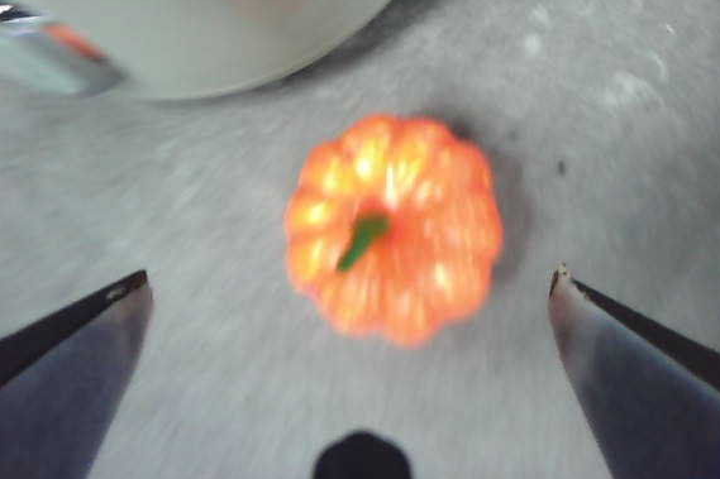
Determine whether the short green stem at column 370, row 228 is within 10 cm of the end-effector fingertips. Yep.
